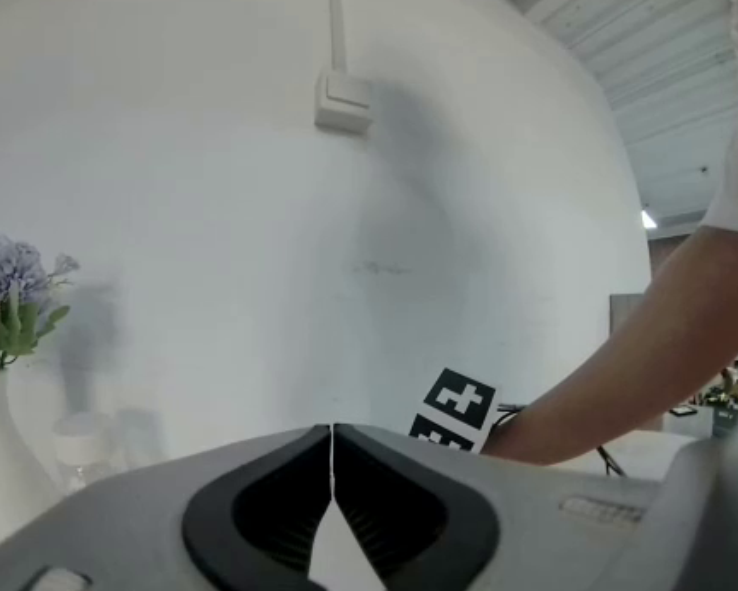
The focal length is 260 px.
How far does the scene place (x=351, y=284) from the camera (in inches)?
14.39

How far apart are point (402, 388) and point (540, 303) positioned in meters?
0.405

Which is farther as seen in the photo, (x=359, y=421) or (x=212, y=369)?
(x=359, y=421)

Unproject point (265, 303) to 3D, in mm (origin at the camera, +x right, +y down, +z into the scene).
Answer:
(-133, 10, 315)

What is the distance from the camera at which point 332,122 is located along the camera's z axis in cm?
35.2

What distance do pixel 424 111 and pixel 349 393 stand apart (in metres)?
0.526

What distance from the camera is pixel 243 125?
307 mm

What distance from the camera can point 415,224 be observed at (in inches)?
16.44

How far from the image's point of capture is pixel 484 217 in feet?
1.601

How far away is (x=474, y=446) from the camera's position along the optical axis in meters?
0.174

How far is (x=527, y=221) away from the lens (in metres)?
0.553

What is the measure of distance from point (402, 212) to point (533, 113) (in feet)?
2.160

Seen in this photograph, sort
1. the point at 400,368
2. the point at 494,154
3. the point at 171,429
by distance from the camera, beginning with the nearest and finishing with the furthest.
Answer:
1. the point at 171,429
2. the point at 400,368
3. the point at 494,154

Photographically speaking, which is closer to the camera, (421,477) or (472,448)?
(421,477)

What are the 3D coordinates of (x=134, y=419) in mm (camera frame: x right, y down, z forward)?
(-299, 164, 233)

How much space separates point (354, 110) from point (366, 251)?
21.7 cm

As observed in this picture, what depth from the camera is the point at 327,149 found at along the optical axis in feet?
1.180

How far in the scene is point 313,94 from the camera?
35.4 centimetres

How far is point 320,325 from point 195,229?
21.0 cm

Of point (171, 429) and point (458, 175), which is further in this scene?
point (458, 175)

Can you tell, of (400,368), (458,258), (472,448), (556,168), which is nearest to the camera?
(472,448)

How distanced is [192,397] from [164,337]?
8.5 centimetres

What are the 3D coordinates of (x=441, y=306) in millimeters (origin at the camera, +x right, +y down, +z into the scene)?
(122, 18, 430)
